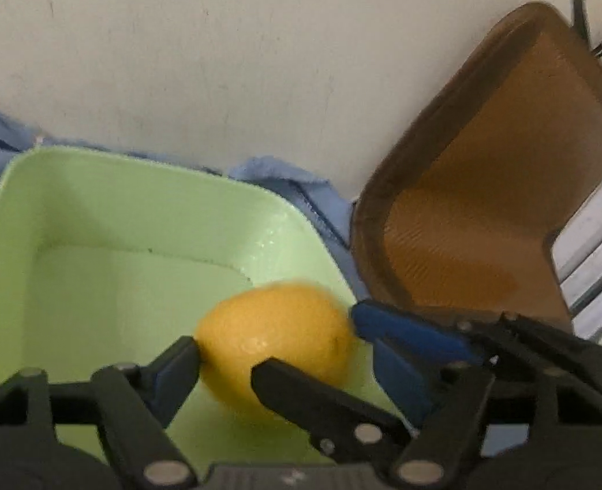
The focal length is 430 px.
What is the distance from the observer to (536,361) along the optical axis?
133 mm

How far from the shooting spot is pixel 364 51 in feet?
0.90

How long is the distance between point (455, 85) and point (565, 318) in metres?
0.36

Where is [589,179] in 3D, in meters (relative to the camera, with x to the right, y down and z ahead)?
(0.369, -0.083, 0.457)

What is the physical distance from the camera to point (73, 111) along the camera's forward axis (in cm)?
24.1

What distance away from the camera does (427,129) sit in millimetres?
321

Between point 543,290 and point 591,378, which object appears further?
point 543,290

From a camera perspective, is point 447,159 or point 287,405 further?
point 447,159

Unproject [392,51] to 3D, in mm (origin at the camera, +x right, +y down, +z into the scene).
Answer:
(66, -137, 280)

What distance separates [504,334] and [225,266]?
6.58 inches

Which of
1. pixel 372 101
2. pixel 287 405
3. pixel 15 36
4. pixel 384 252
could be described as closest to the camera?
pixel 287 405

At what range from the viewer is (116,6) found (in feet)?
0.67

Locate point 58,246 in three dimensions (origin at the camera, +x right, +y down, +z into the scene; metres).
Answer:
(-0.130, 0.001, 0.205)

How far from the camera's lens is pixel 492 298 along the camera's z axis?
0.40 m

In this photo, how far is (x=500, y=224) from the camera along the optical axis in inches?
17.52

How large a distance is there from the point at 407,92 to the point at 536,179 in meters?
0.20

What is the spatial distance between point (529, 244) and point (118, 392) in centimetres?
53.3

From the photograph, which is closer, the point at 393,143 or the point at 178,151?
the point at 178,151

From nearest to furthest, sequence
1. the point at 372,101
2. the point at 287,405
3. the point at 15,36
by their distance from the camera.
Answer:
the point at 287,405 < the point at 15,36 < the point at 372,101

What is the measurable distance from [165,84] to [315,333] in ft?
0.61

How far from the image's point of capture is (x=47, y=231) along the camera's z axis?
196mm

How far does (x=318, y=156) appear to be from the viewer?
0.33 meters

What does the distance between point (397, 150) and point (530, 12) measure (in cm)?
15.8
